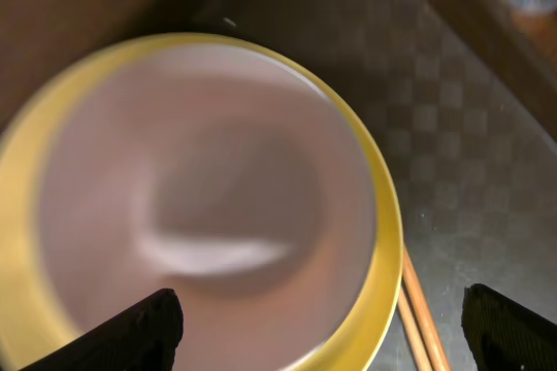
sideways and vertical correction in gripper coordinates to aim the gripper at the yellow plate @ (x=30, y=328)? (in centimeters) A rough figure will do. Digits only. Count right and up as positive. (-13, -5)
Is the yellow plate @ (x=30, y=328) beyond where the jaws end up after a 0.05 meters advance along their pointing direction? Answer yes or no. no
